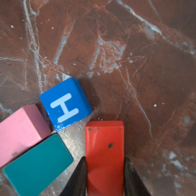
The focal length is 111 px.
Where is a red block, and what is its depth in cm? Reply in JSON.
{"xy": [104, 145], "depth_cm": 8.2}
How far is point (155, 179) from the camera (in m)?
0.097
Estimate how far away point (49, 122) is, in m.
0.101
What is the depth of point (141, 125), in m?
0.094
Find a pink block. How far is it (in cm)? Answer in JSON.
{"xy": [8, 137], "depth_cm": 8.9}
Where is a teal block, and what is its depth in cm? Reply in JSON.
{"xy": [39, 164], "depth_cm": 8.6}
